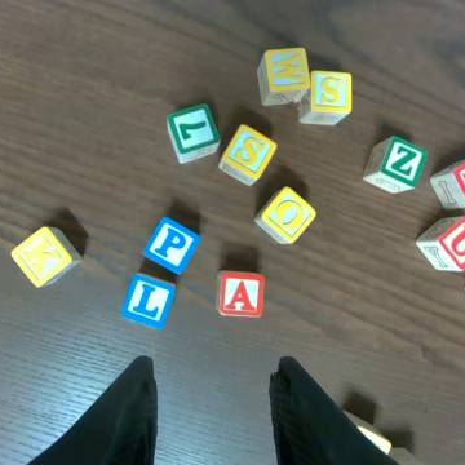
Q1. open gripper how much for the blue-lettered cube seen at x=175, y=240?
[A] 3.1 cm
[B] 4.9 cm
A1. A

